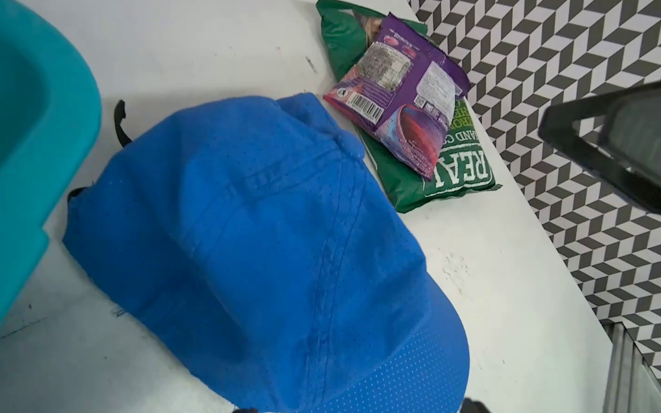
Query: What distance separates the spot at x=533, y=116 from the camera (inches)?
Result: Maybe 20.9 inches.
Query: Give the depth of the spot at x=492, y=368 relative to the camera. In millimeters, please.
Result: 320 millimeters.
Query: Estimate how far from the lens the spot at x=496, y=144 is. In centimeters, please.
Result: Around 58.1 centimeters.
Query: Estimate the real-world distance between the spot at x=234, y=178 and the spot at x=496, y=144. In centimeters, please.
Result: I'd say 56.6 centimeters.
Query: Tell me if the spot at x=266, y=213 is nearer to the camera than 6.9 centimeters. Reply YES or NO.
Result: NO
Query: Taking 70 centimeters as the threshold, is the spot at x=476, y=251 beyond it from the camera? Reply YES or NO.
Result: NO
